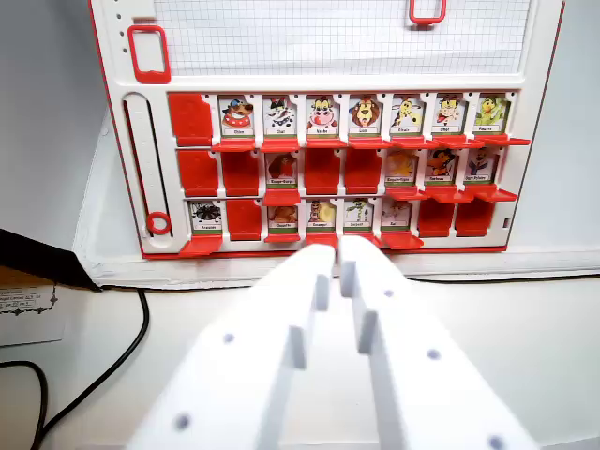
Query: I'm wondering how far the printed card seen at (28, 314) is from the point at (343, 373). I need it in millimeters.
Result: 271 mm.
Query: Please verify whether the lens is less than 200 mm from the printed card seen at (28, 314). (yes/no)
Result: No.
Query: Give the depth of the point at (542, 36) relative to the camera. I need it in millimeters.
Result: 221 mm.
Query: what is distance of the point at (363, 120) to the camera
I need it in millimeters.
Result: 246 mm.
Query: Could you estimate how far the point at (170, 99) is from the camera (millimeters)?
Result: 233 mm.
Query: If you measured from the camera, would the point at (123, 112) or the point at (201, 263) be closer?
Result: The point at (123, 112).
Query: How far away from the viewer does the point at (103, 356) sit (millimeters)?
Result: 263 mm.
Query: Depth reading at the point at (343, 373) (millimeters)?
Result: 267 mm.
